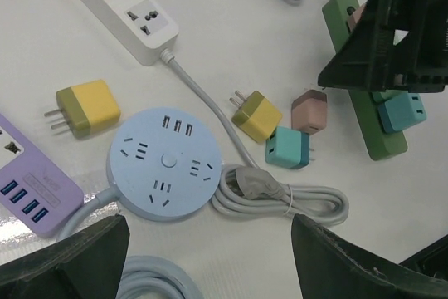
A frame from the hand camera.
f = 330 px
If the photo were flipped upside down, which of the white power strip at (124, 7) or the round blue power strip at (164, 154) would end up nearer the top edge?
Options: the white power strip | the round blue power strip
the round blue power strip
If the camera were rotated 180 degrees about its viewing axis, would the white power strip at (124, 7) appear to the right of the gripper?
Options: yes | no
yes
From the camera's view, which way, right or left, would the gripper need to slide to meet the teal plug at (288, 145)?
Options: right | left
right
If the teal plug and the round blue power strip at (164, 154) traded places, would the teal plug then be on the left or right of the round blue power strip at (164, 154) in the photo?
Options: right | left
left
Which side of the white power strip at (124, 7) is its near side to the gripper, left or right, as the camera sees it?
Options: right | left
right
